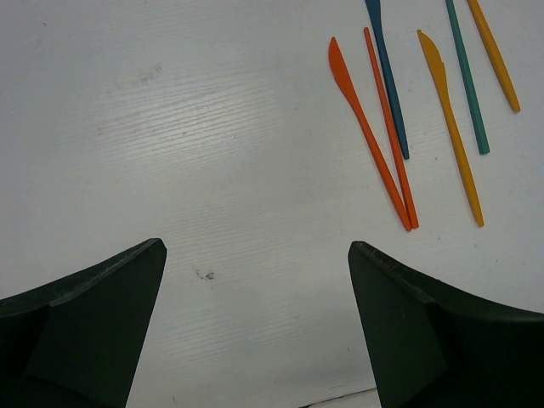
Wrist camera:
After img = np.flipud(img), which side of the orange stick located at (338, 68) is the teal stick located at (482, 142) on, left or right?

right

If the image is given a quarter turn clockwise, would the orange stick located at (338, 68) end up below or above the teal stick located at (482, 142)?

above

